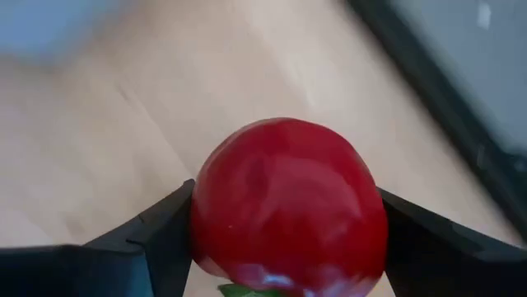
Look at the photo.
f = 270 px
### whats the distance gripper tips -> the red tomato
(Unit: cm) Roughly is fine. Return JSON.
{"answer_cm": 4}

